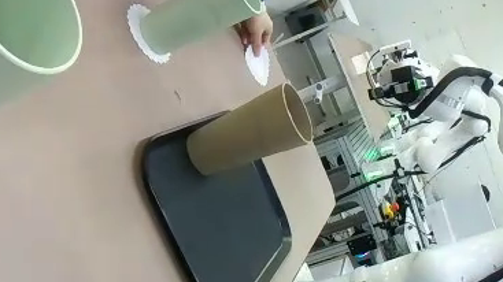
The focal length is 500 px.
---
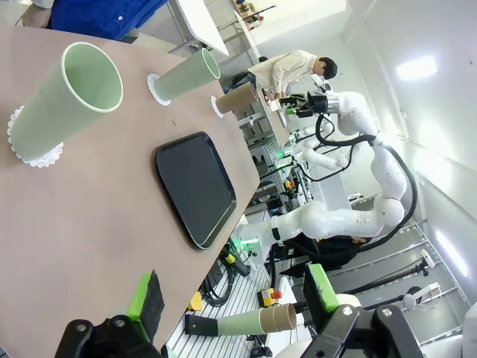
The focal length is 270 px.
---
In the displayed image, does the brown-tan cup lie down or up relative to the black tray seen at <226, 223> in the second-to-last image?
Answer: up
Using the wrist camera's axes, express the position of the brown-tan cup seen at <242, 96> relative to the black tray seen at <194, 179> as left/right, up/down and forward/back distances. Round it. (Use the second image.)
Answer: right by 13 cm, then up by 32 cm, then forward by 32 cm
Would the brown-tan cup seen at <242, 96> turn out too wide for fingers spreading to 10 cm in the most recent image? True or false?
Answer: false
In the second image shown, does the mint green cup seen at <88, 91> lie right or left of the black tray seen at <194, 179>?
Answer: left
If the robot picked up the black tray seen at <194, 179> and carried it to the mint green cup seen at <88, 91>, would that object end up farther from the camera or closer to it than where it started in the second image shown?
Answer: closer
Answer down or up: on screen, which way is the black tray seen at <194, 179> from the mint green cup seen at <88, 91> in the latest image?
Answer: down
